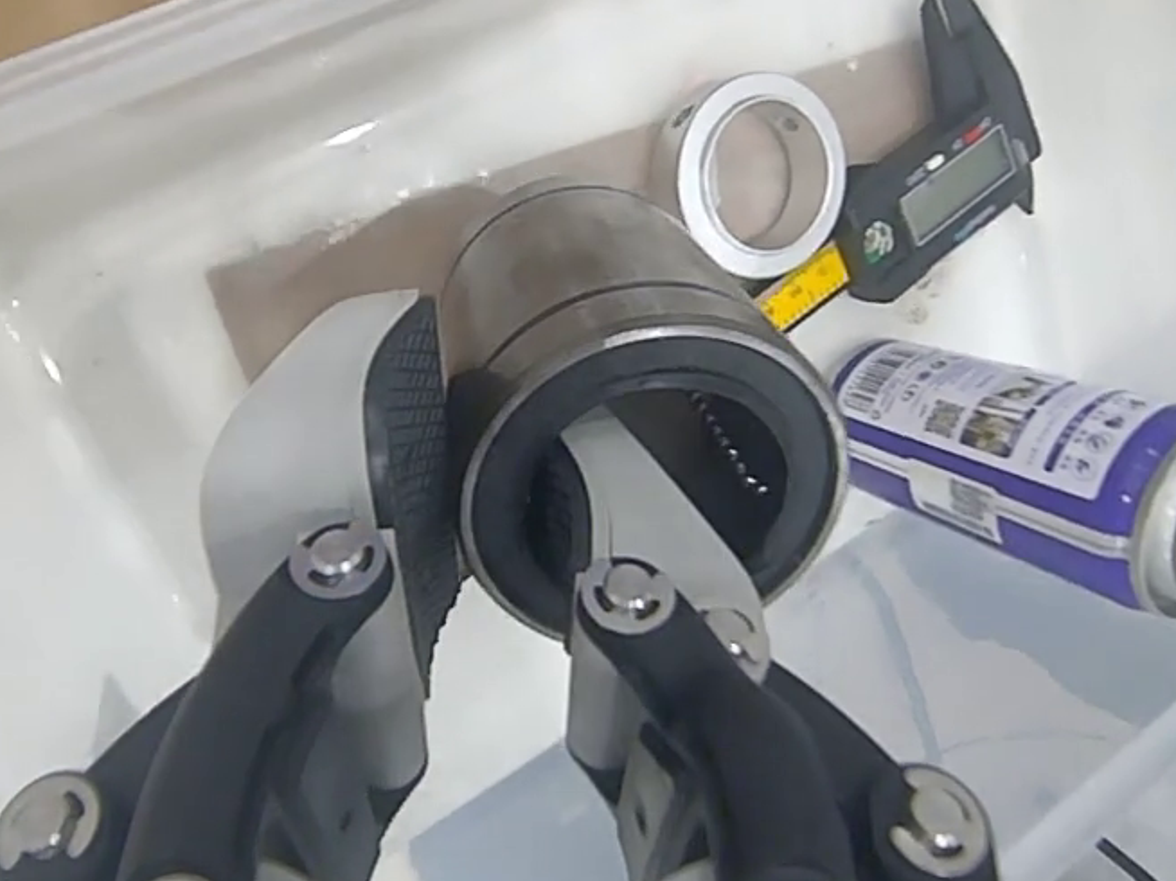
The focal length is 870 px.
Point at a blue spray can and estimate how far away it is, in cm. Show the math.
Location: (1058, 462)
Edge pixels: (1071, 583), (1114, 390)
Span in the image = √((1114 - 1071)² + (583 - 390)²) = 198 px
True span ≈ 4.1 cm
Depth = focal length · true span / span in the image = 870 · 4.1 / 198 = 18.0 cm
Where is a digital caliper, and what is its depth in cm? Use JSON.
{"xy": [944, 175], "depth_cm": 22.8}
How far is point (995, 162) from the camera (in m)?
0.234
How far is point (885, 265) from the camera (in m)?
0.229
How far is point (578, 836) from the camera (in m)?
0.211
